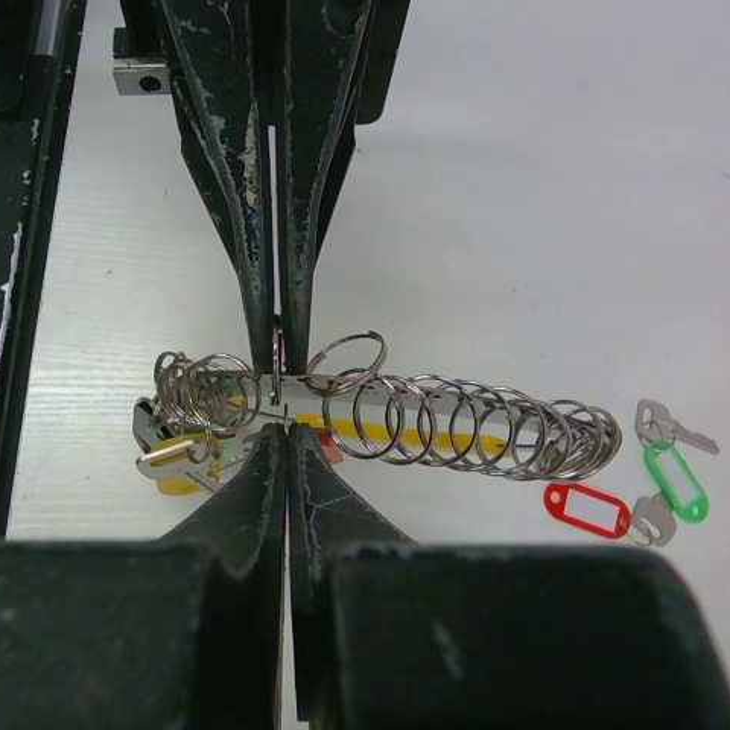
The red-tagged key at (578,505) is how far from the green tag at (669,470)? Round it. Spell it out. Six centimetres
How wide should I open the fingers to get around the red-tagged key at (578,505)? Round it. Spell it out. Two centimetres
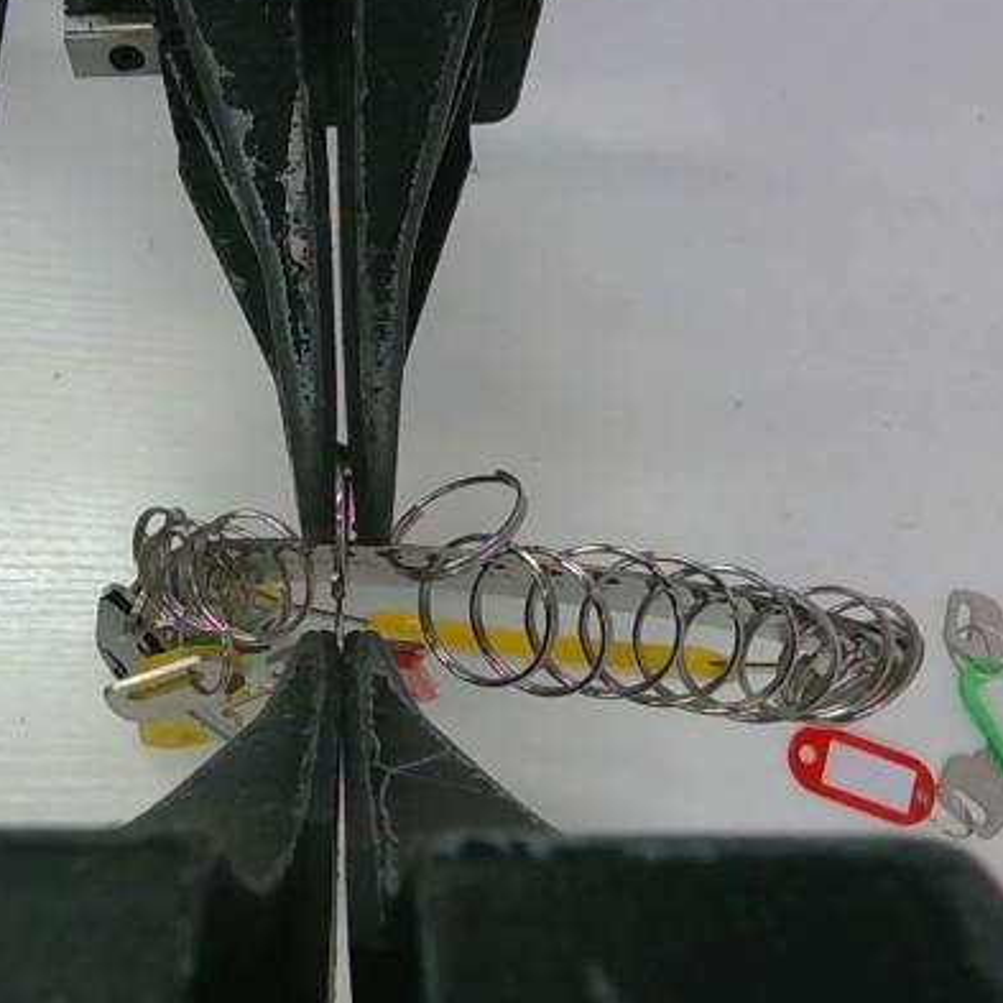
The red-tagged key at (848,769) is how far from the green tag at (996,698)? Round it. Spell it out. Six centimetres
